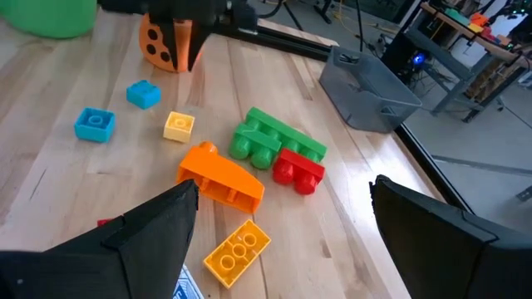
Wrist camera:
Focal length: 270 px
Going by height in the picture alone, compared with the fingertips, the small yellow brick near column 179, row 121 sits higher.
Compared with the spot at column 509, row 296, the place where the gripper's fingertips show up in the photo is higher.
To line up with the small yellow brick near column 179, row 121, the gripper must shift left.
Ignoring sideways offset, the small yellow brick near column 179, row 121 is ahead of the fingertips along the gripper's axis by 23.9 centimeters.
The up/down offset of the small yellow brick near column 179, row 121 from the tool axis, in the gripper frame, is 3.5 centimeters down.
